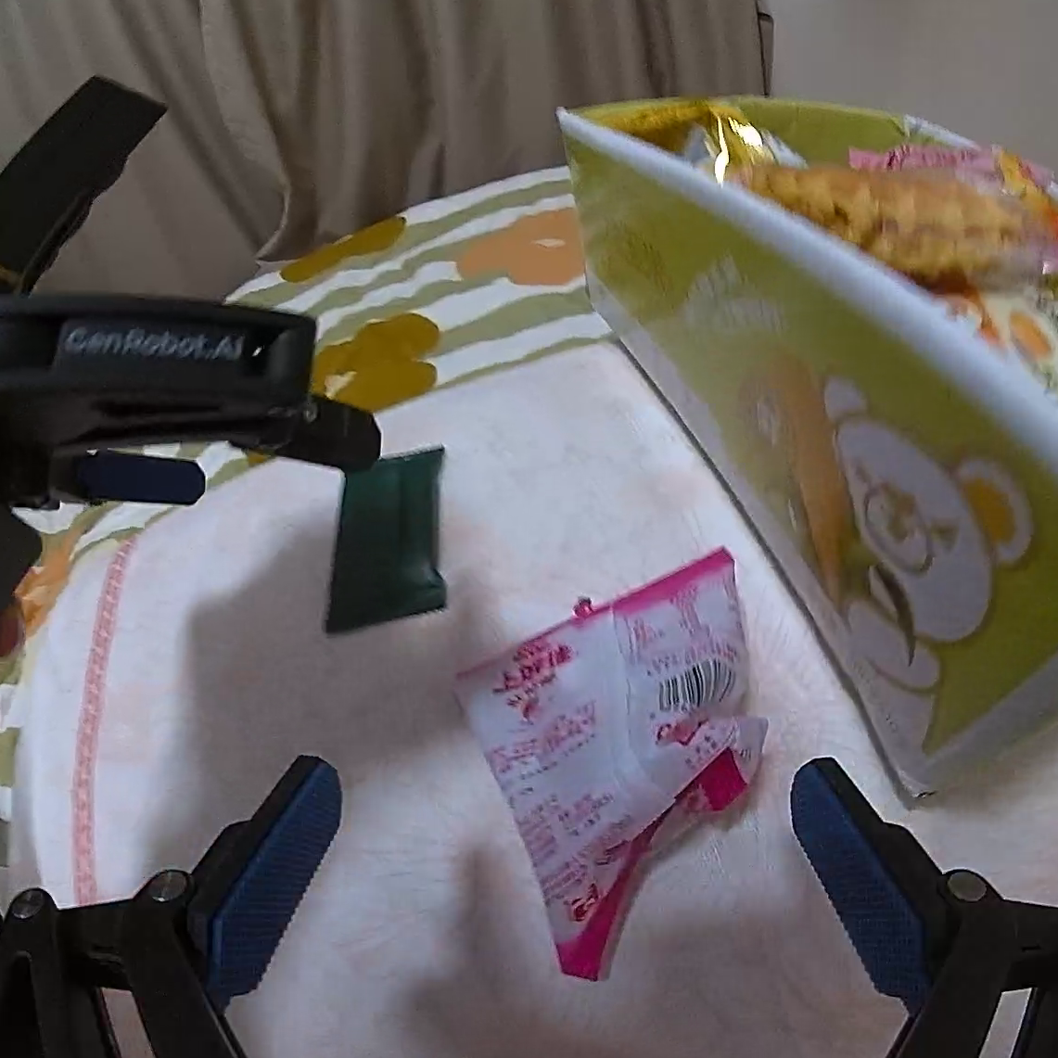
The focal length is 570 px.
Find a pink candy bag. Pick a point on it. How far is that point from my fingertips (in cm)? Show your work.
Where the fingertips would meet: at (567, 765), depth ≈ 12.9 cm
Pink candy bag: at (608, 724), depth ≈ 13.4 cm
Ahead = object depth − fingertip depth = 13.4 − 12.9 = 0.5 cm
Right of the fingertips ≈ 1.0 cm
Down from the fingertips ≈ -0.9 cm
Total distance = √(ahead² + right² + down²) = √(0.5² + 1.0² + (-0.9)²) = 1.4 cm
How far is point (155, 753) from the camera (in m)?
0.205
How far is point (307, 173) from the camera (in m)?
0.868
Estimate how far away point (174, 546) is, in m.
0.275
